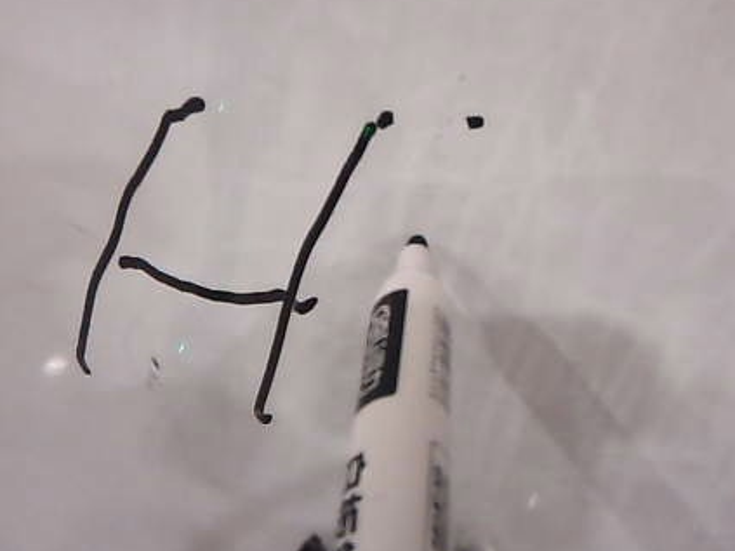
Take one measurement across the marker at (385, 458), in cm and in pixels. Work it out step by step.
True size ≈ 1.4 cm
Edges: (350, 458), (447, 458)
Size in pixels = 447 − 350 = 97 px
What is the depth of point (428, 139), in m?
0.168
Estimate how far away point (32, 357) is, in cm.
21.3
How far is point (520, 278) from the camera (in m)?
0.173
